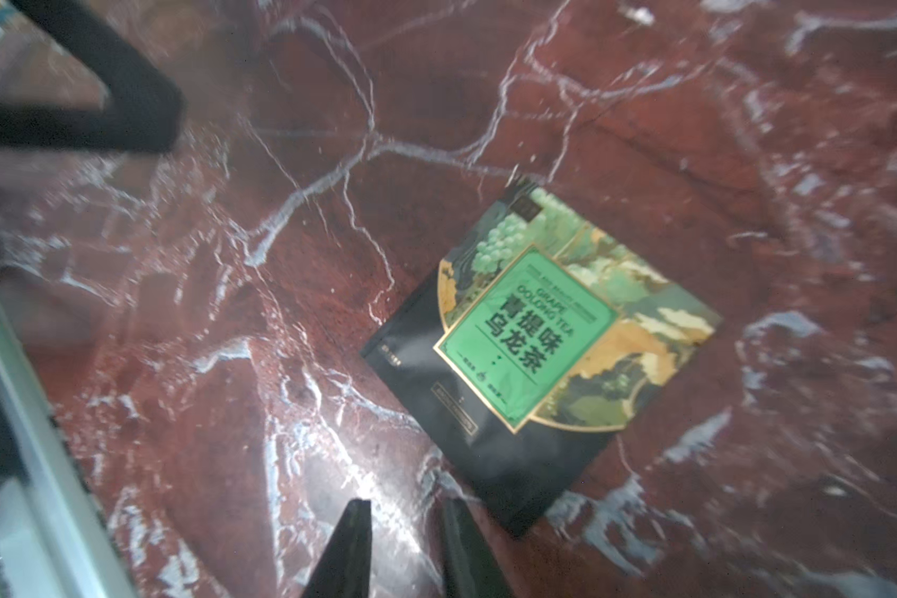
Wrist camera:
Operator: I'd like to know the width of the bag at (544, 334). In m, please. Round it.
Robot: 0.09 m
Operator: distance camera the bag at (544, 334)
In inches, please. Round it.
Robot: 5 in
